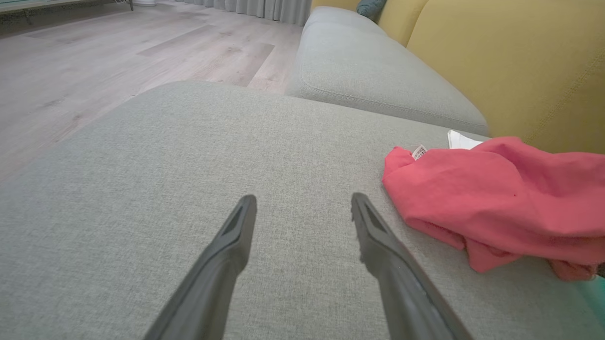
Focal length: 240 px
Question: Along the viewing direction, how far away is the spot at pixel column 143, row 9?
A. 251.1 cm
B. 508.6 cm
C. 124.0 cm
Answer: A

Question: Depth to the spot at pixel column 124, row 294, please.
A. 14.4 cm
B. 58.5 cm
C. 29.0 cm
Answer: A

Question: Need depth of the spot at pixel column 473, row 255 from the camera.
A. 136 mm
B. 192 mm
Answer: B

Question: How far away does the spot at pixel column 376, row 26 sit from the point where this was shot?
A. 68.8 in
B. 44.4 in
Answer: A

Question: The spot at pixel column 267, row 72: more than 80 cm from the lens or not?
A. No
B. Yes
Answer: B

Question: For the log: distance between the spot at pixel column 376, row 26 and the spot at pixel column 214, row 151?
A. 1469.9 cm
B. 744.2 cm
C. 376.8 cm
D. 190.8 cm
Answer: D

